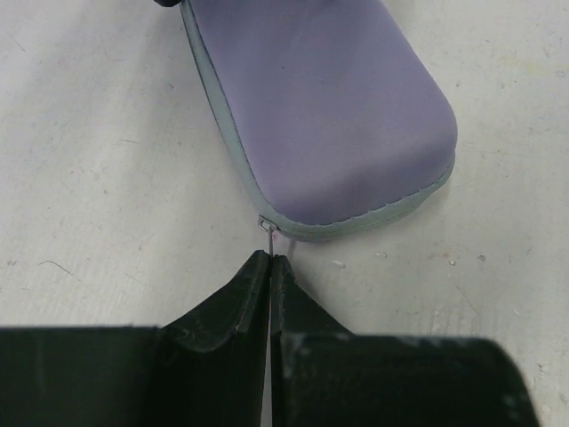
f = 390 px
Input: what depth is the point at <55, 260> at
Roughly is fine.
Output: The point at <55, 260> sits about 0.18m away.
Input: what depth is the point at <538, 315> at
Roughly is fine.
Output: The point at <538, 315> sits about 0.14m away.
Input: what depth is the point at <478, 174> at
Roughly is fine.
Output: The point at <478, 174> sits about 0.16m away.
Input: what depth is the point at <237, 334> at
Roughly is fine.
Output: The point at <237, 334> sits about 0.07m away.
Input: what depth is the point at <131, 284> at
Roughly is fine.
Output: The point at <131, 284> sits about 0.17m away.
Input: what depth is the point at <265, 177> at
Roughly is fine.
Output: The point at <265, 177> sits about 0.12m away.
